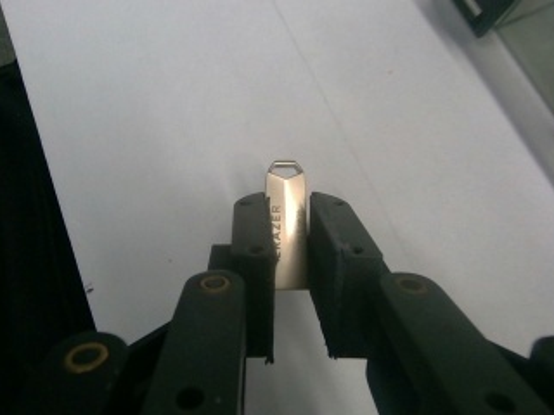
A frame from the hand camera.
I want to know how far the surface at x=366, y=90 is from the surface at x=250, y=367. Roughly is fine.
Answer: 11 cm
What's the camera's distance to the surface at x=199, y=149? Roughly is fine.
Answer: 14 cm
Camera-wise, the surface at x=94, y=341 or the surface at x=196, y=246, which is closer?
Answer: the surface at x=94, y=341
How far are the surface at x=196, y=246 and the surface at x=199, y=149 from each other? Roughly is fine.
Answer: 4 cm
